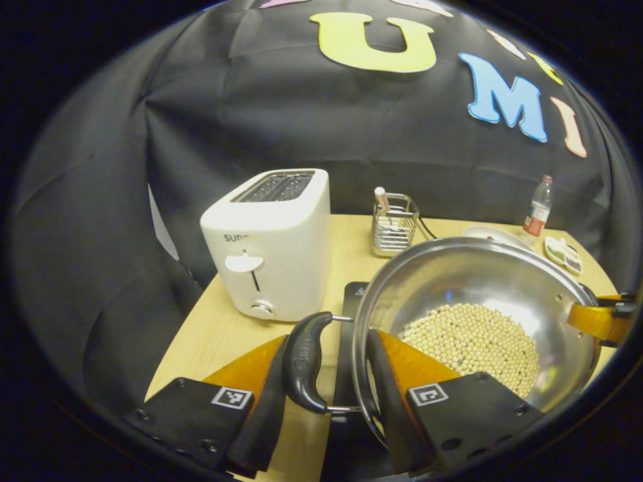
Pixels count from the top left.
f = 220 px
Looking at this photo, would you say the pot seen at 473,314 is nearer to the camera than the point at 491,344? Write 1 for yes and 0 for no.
0

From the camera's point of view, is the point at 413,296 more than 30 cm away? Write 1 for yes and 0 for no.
0

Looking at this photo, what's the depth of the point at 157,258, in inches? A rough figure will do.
The point at 157,258 sits about 20 in away.

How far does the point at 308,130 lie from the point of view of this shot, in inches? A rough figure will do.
About 17 in.

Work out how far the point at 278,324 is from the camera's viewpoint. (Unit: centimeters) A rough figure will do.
Estimated at 27 cm.

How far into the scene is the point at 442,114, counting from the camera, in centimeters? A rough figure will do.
Estimated at 37 cm.

